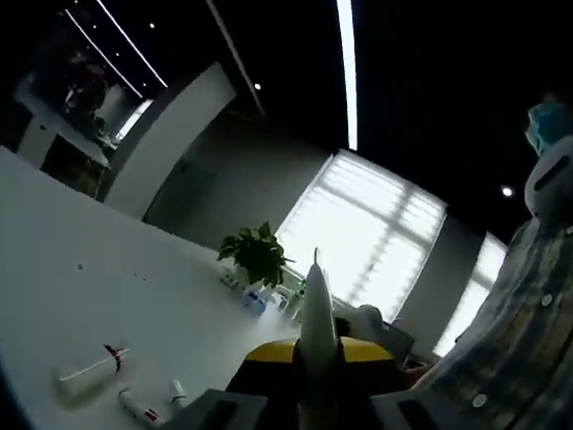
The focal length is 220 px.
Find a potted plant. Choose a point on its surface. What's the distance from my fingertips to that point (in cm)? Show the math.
Where the fingertips would meet: at (310, 322), depth ~ 12.4 cm
Potted plant: at (255, 250), depth ~ 107.1 cm
Ahead = object depth - fingertip depth = 107.1 - 12.4 = 94.7 cm
Right of the fingertips ~ -29.3 cm
Down from the fingertips ~ 0.9 cm
Straight-line distance = sqrt(ahead**2 + right**2 + down**2) = sqrt(94.7**2 + (-29.3)**2 + 0.9**2) = 99.1 cm
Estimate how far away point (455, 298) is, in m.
2.199
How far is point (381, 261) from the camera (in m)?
2.418
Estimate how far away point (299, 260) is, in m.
2.518
